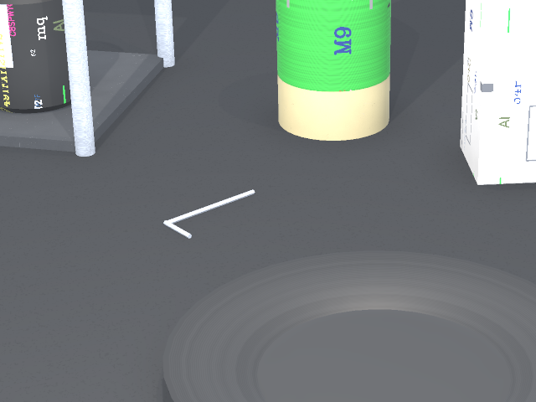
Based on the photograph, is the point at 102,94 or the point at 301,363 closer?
the point at 301,363

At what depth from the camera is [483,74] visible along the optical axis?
37.52 inches

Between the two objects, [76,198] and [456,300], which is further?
[76,198]

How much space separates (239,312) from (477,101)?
0.268 meters

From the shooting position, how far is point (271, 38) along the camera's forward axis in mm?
1292

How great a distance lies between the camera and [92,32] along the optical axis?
1.322 metres

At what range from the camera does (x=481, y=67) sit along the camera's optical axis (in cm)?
95.7

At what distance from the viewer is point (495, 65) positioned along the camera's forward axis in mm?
951

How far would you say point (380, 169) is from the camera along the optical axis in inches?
40.08

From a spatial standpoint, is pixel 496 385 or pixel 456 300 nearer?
pixel 496 385

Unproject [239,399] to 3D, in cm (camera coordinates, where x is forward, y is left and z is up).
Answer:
(73.2, 1.5, -10.5)

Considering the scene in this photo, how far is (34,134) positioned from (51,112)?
4.5 centimetres

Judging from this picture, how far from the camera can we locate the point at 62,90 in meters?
1.108

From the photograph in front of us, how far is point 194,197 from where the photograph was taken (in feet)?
3.223

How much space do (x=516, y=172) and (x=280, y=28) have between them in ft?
0.701

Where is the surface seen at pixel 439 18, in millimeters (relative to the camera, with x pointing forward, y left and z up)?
(1336, -164, 176)

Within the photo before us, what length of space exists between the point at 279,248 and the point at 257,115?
0.233 m

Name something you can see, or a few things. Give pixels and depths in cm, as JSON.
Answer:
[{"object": "hex key", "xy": [202, 210], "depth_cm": 95.8}]
